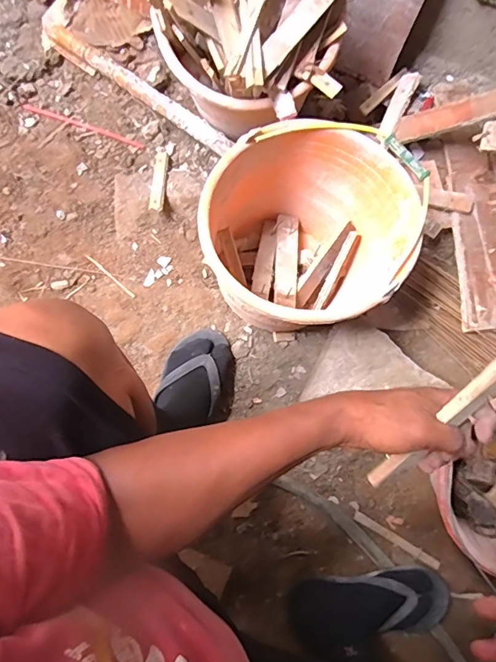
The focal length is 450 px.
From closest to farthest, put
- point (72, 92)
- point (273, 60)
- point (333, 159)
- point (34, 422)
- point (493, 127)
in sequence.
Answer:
point (34, 422) → point (273, 60) → point (333, 159) → point (493, 127) → point (72, 92)

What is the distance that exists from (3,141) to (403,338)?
33.79 inches

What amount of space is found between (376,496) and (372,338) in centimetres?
29.6

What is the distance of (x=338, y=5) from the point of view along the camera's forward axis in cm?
66.8

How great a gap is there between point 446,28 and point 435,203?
1.130ft

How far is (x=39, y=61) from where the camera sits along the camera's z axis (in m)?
0.911

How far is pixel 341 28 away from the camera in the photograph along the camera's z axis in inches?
26.42

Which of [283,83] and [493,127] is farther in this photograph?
[493,127]

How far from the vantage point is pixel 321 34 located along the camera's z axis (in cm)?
66.7

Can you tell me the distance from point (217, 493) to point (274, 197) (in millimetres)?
562

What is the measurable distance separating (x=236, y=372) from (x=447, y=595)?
0.510 m

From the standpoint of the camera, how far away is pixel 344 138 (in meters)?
0.669

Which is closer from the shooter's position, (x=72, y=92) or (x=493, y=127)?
(x=493, y=127)

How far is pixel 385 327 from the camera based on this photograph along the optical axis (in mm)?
862

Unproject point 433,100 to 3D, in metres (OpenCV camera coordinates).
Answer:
(0.372, -0.466, 0.929)

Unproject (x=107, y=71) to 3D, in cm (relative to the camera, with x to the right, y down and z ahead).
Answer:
(-27.9, -51.4, 88.2)

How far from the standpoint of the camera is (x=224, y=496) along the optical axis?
0.363 m

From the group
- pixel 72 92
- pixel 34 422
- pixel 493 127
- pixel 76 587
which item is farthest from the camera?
pixel 72 92

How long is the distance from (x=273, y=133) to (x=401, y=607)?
2.521 ft

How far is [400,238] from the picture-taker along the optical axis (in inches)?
26.24

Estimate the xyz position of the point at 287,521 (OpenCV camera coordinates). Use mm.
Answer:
(68, 339, 799)

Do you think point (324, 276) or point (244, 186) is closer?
point (244, 186)

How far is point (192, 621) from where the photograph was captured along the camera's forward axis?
346 mm
